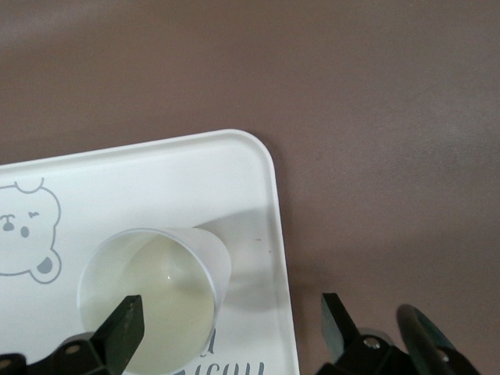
the tray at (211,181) depth along approach from the fingertips: 8 cm
end effector tip to the cup distance: 8 cm
gripper-frame up/down to the tray: up by 6 cm
